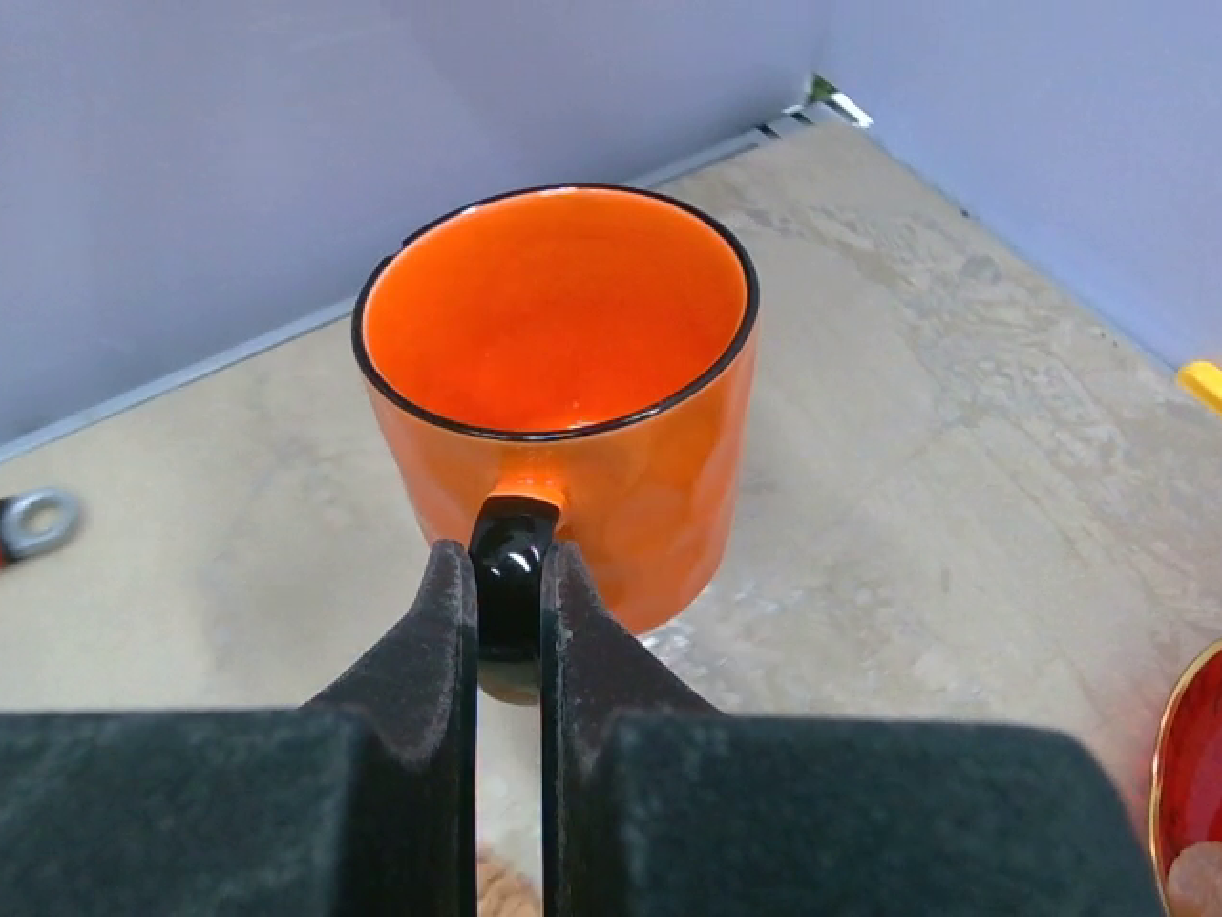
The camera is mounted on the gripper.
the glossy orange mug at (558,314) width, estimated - 7.8 centimetres
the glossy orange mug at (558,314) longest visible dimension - 11.2 centimetres
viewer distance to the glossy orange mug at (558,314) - 22.7 centimetres
